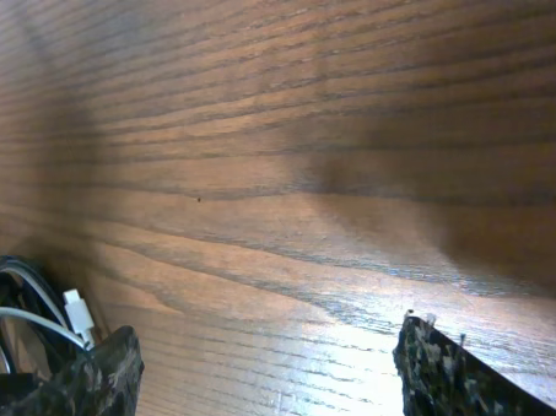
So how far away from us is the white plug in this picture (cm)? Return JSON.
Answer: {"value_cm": 21}
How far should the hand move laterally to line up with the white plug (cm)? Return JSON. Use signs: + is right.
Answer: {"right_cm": -10}
